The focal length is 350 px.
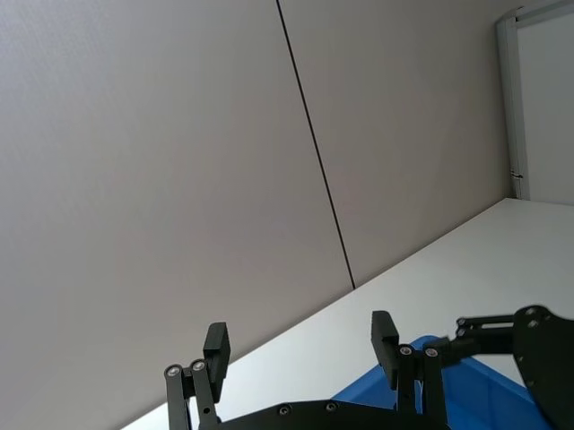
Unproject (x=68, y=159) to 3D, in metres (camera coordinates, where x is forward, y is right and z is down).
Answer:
(0.389, -0.244, -0.055)

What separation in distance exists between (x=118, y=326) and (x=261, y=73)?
0.377 m

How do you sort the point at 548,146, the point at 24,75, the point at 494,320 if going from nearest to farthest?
the point at 494,320
the point at 24,75
the point at 548,146

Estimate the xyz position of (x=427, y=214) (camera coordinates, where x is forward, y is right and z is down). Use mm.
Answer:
(661, 260, 9)

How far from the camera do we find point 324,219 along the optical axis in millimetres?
557

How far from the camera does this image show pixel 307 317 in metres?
0.569

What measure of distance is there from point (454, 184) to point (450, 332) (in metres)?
0.335

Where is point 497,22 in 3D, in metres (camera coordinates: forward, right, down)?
(0.656, 0.392, -0.351)

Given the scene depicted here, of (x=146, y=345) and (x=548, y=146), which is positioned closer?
(x=146, y=345)

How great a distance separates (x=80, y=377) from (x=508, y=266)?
0.611m

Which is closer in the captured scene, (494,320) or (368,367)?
(494,320)

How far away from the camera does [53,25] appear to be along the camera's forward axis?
36.6 centimetres

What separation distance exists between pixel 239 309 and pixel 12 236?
0.288 metres

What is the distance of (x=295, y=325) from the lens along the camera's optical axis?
22.11 inches

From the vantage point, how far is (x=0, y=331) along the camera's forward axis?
0.383 metres

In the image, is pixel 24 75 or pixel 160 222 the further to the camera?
pixel 160 222

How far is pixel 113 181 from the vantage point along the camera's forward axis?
16.26 inches

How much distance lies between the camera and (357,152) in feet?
1.862

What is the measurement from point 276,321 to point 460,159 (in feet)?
1.515

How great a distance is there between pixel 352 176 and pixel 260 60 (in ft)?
0.743

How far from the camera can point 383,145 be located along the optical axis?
23.19 inches

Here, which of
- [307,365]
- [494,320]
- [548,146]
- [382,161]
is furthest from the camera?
[548,146]

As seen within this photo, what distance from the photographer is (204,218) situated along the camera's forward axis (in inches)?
18.49
